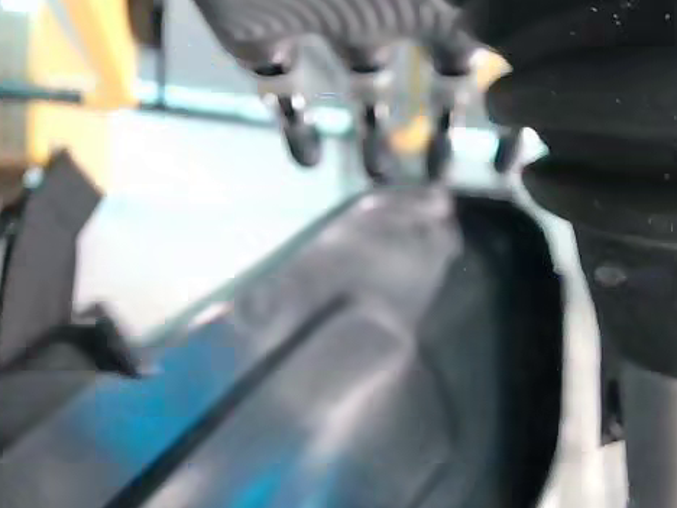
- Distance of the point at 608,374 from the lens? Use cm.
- Somewhere near 8 centimeters.
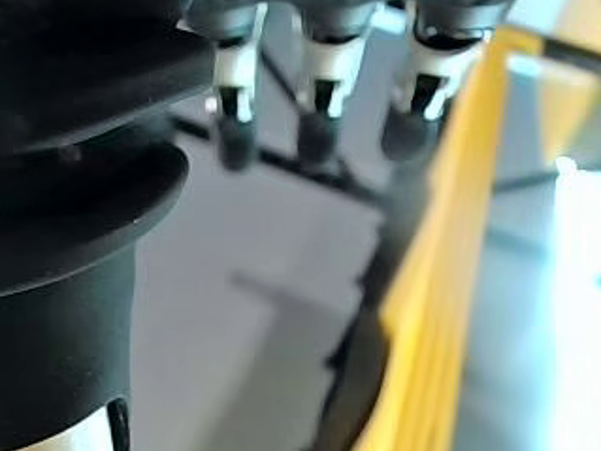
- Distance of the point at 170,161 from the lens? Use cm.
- Somewhere near 8 centimeters.
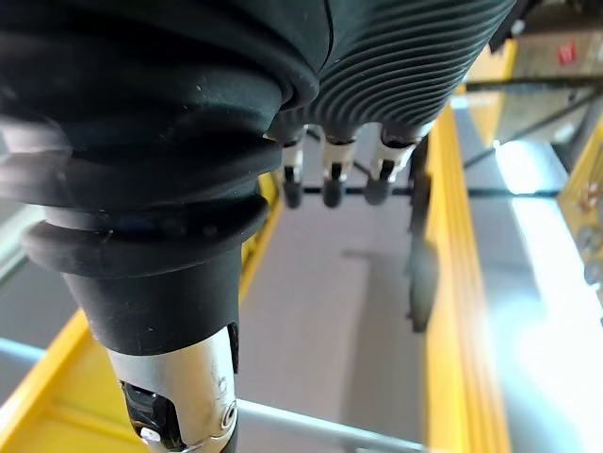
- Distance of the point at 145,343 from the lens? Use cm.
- Somewhere near 8 centimeters.
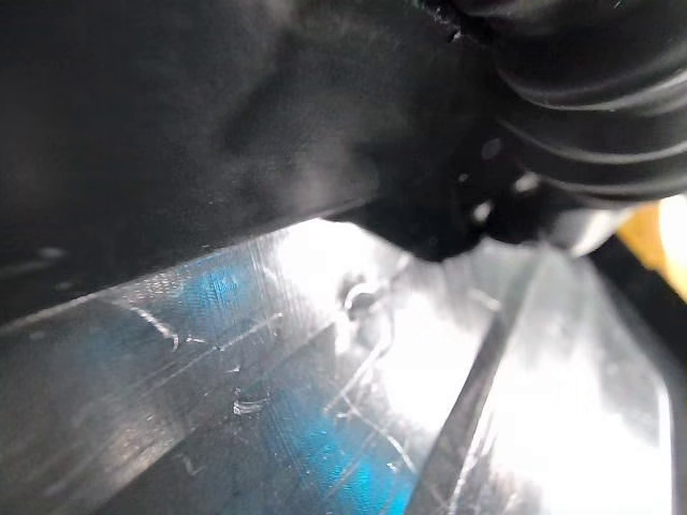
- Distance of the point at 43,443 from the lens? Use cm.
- Somewhere near 11 centimeters.
